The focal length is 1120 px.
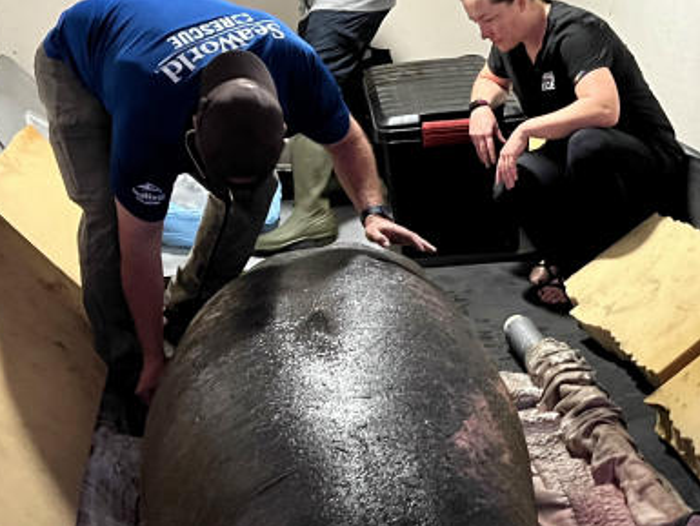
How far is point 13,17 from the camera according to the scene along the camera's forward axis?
505 centimetres

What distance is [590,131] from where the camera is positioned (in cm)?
329

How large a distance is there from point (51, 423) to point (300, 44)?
0.93m

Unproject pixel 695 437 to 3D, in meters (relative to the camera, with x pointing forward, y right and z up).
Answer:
(2.39, 0.75, -0.38)

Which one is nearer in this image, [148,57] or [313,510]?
[313,510]

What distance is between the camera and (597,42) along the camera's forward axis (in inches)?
128

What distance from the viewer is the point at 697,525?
2.09 meters

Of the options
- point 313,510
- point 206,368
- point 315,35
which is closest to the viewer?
point 313,510

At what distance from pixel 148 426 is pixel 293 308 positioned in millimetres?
390

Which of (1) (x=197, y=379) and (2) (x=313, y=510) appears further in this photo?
(1) (x=197, y=379)

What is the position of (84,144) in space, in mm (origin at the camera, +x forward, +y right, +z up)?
(2723, -615, 279)

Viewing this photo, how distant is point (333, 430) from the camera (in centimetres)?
160

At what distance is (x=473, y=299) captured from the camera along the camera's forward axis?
3399mm

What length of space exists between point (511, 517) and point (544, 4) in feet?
7.08

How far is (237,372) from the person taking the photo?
6.01 ft

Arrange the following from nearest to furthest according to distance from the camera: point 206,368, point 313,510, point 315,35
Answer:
point 313,510, point 206,368, point 315,35

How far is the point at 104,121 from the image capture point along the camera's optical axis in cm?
271

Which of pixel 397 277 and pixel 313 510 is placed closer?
pixel 313 510

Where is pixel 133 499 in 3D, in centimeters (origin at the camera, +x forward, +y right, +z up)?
(235, -43, -48)

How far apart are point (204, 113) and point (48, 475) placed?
2.55 feet

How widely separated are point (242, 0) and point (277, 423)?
3776 mm

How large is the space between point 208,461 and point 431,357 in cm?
38

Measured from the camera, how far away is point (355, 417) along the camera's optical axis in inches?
63.9
